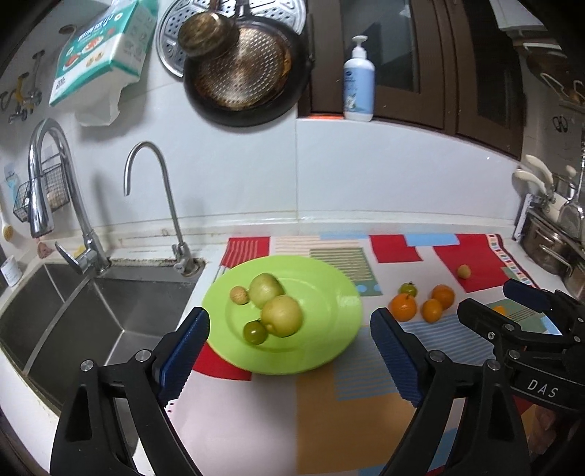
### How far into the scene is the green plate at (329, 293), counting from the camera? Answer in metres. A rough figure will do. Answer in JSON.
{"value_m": 0.33}

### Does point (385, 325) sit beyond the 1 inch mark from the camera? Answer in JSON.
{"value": true}

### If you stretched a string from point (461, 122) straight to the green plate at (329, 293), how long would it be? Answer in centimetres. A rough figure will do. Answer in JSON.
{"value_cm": 56}

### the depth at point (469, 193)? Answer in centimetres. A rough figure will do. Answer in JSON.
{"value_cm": 43}

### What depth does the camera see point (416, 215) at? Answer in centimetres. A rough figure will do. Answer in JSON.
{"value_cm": 46}

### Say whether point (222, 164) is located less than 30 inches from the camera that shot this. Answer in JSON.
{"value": true}

